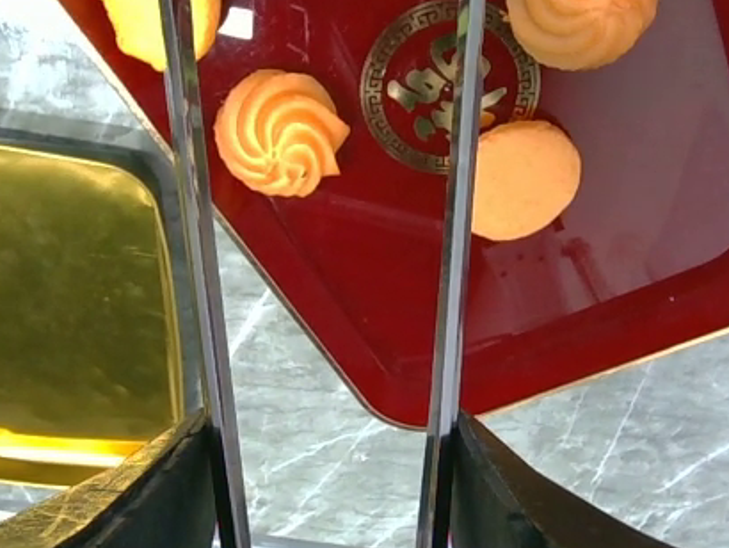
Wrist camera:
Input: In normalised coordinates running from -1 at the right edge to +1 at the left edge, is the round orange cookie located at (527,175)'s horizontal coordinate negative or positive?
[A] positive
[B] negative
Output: [B]
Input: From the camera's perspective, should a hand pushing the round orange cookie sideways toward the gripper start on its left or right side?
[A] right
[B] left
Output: [A]
